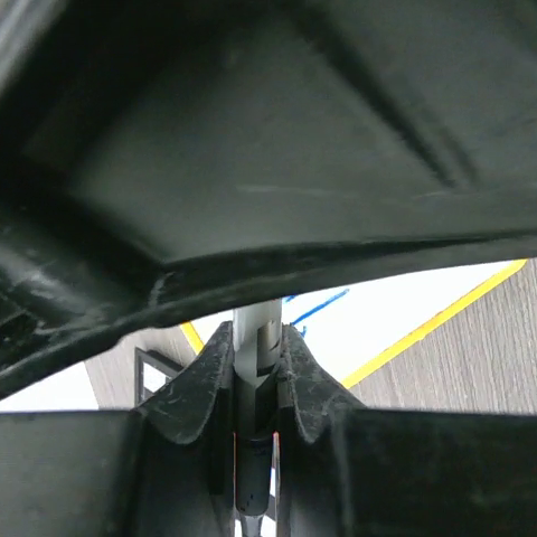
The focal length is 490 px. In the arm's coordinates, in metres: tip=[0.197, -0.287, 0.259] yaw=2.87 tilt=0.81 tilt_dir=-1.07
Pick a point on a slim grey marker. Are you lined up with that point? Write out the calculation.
Slim grey marker: at (256, 327)
Going straight down, the gripper lands at: (467, 207)
Gap right in the image ≈ 0.021 m (measured parallel to the ground, though from here the point appears left of the landing spot)
Gap up in the image ≈ 0.017 m (measured parallel to the ground, though from here the point appears below the landing spot)
Image right, in the arm's axes = (cos(yaw), sin(yaw)) = (cos(2.87), sin(2.87)) = (-0.963, 0.268)
Image up, in the arm's axes = (-sin(yaw), cos(yaw)) = (-0.268, -0.963)
Move = gap right * image right + gap up * image up = 0.021 * (-0.963, 0.268) + 0.017 * (-0.268, -0.963) = (-0.025, -0.011) m
Goal = tip + move = (0.197, -0.287) + (-0.025, -0.011) = (0.172, -0.298) m
Distance to move = sqrt((-0.025)^2 + (-0.011)^2) = 0.027 m
Lined up (within 0.02 m)? 0.027 >= 0.02, so no
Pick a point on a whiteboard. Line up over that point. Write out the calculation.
Whiteboard: at (415, 300)
Going straight down, the gripper lands at: (467, 207)
Gap right in the image ≈ -0.002 m
Gap up in the image ≈ -0.042 m
Image right, in the arm's axes = (cos(yaw), sin(yaw)) = (cos(2.87), sin(2.87)) = (-0.963, 0.268)
Image up, in the arm's axes = (-sin(yaw), cos(yaw)) = (-0.268, -0.963)
Move = gap right * image right + gap up * image up = -0.002 * (-0.963, 0.268) + (-0.042) * (-0.268, -0.963) = (0.013, 0.040) m
Goal = tip + move = (0.197, -0.287) + (0.013, 0.040) = (0.210, -0.247) m
Distance to move = sqrt(0.013^2 + 0.040^2) = 0.042 m
Lined up before the move (within 0.02 m)? 0.042 >= 0.02, so no
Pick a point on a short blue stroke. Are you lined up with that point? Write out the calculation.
Short blue stroke: at (317, 308)
Going straight down, the gripper lands at: (467, 207)
Gap right in the image ≈ -0.042 m
Gap up in the image ≈ -0.041 m
Image right, in the arm's axes = (cos(yaw), sin(yaw)) = (cos(2.87), sin(2.87)) = (-0.963, 0.268)
Image up, in the arm's axes = (-sin(yaw), cos(yaw)) = (-0.268, -0.963)
Move = gap right * image right + gap up * image up = -0.042 * (-0.963, 0.268) + (-0.041) * (-0.268, -0.963) = (0.051, 0.028) m
Goal = tip + move = (0.197, -0.287) + (0.051, 0.028) = (0.248, -0.259) m
Distance to move = sqrt(0.051^2 + 0.028^2) = 0.058 m
Lined up (within 0.02 m)? 0.058 >= 0.02, so no
